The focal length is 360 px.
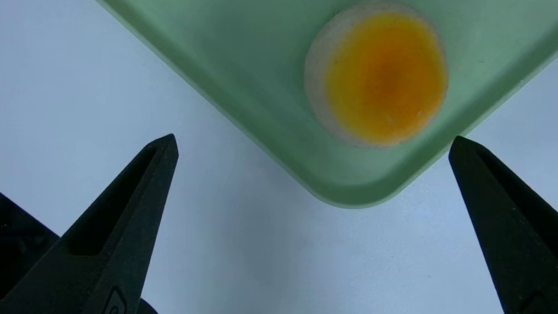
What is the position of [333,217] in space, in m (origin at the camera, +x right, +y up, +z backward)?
(0.032, -0.036, -0.211)

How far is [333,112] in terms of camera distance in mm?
163

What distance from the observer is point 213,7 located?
17.9cm

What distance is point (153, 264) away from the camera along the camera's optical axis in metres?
0.23

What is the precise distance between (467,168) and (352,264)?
0.13 m

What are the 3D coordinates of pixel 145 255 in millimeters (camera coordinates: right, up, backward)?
(-34, -25, -91)

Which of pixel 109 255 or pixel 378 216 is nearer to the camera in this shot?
pixel 109 255

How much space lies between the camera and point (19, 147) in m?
0.21

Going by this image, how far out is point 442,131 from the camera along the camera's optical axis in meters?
0.19

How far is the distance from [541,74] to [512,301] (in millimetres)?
144

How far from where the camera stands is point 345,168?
0.656 feet

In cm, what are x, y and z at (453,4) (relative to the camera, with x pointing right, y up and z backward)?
(8.4, 7.3, -17.0)

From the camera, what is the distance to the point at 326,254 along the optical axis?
0.22 metres

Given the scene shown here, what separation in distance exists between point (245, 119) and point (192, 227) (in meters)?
0.08

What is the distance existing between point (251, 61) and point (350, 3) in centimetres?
5.6

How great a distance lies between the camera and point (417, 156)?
0.19 meters

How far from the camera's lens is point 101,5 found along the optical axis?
0.570 feet

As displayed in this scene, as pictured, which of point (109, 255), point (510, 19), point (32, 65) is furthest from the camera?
point (32, 65)

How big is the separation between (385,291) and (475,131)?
0.11m

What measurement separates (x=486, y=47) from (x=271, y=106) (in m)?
0.11

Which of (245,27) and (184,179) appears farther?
(184,179)

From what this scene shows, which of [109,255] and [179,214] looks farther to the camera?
[179,214]

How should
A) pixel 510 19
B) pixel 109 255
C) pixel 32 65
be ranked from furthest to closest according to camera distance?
pixel 32 65
pixel 510 19
pixel 109 255
